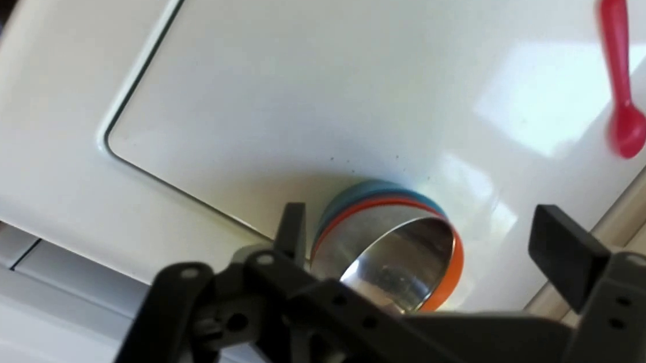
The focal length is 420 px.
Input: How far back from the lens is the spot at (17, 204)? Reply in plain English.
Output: Roughly 13.1 in from the viewpoint.
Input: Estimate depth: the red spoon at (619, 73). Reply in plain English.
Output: Around 14.1 in.
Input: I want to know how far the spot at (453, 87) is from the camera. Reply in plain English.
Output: Roughly 13.6 in from the viewpoint.
